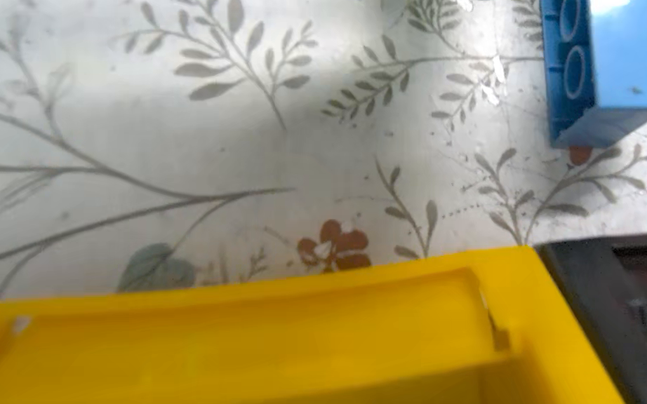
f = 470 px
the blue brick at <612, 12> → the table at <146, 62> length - 12.5 centimetres
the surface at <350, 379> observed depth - 8.5 centimetres
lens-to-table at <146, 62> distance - 15.0 centimetres
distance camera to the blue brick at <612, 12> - 10.4 centimetres
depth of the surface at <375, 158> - 13.8 centimetres
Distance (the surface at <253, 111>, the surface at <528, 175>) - 8.2 centimetres
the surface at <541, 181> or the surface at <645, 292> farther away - The surface at <541, 181>
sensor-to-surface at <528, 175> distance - 13.3 centimetres
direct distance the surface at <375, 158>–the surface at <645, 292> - 7.9 centimetres
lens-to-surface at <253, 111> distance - 14.4 centimetres
